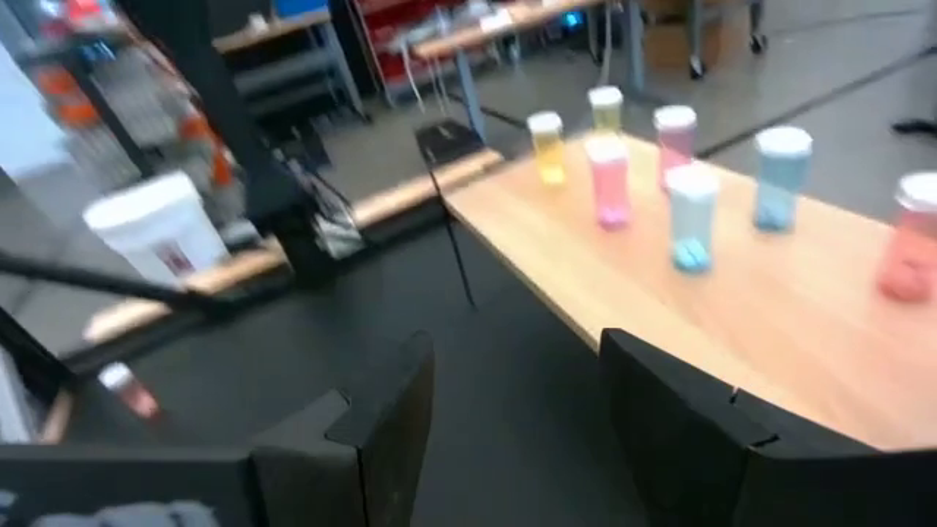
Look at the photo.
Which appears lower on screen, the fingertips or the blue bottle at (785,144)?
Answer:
the fingertips
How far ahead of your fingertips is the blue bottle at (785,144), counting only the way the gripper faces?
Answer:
~0.192 m
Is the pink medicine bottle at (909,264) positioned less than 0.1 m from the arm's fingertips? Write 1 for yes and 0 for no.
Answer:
0
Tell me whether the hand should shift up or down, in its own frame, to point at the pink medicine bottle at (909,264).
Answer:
down
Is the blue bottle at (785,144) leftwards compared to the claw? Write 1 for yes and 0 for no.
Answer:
0
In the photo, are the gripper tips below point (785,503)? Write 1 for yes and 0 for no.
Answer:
0
